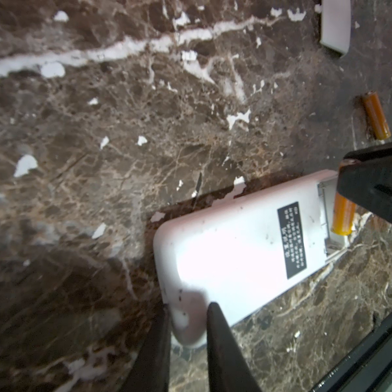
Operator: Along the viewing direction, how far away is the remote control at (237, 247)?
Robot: 103mm
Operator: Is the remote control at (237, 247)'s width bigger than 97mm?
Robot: No
